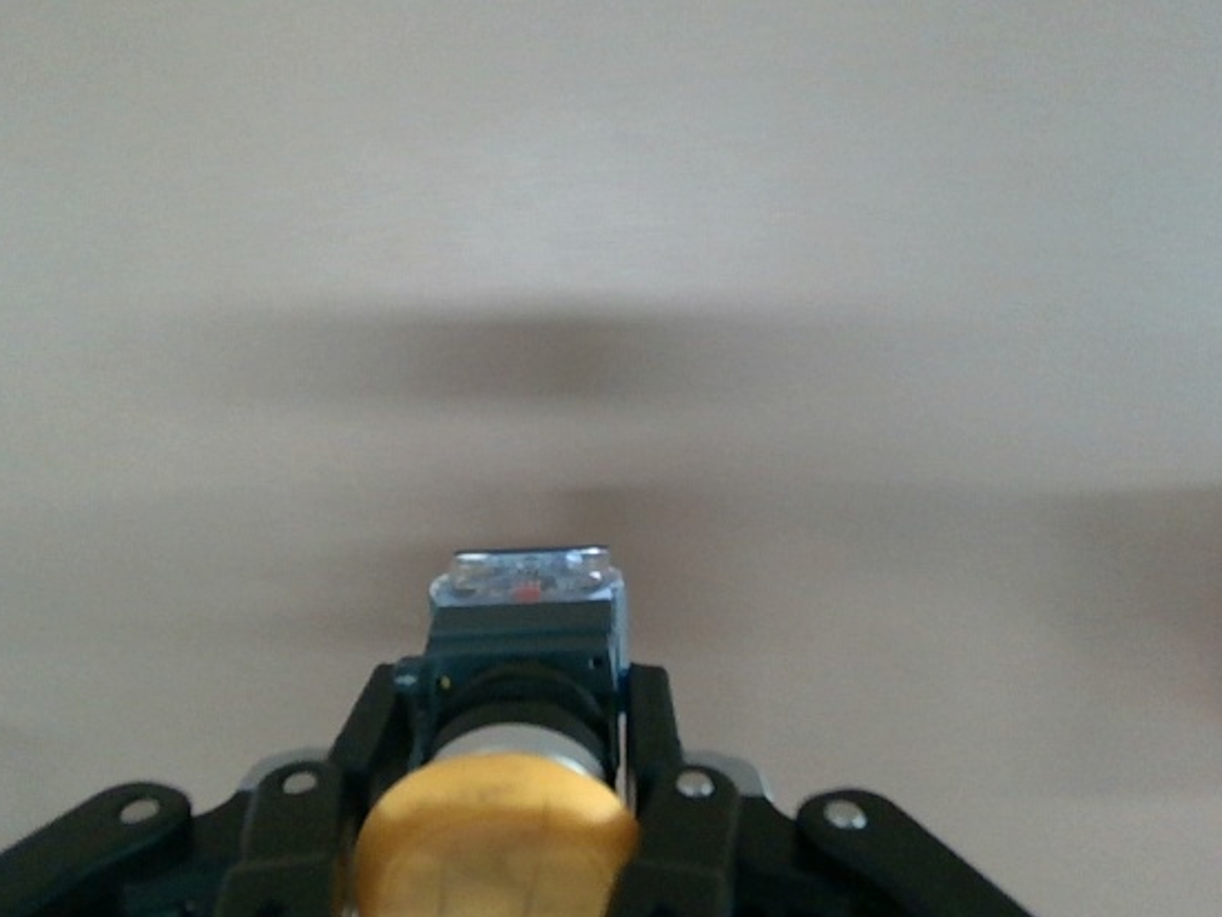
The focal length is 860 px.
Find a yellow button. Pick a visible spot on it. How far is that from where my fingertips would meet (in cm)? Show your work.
Where the fingertips would meet: pixel (524, 718), depth ≈ 16.4 cm
Yellow button: pixel (483, 845), depth ≈ 10.3 cm
Forward = object depth - fingertip depth = 10.3 - 16.4 = -6.1 cm
Right of the fingertips ≈ -0.1 cm
Down from the fingertips ≈ -0.7 cm
Distance = √(forward² + right² + down²) = √((-6.1)² + (-0.1)² + (-0.7)²) = 6.1 cm
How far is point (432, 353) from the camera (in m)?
0.273
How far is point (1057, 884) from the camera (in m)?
0.303
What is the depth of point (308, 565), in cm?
28.2
